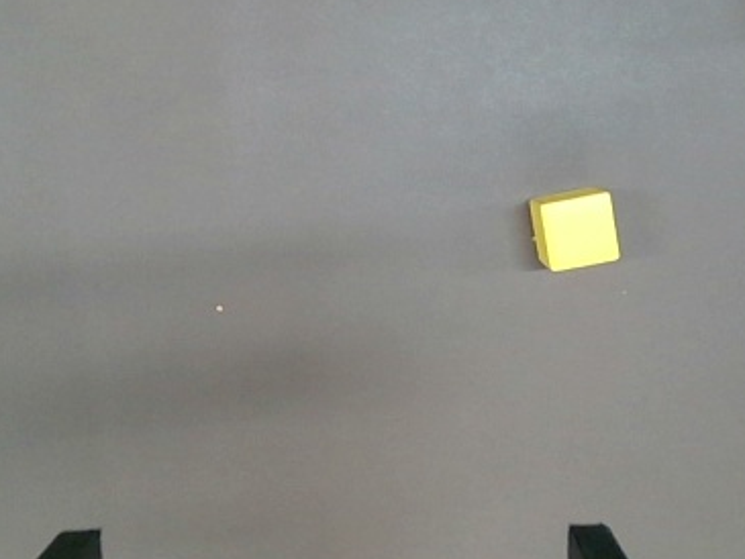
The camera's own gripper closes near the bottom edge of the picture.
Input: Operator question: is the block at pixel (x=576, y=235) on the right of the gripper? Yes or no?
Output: Yes.
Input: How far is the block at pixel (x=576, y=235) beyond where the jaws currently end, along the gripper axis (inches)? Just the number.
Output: 15.2
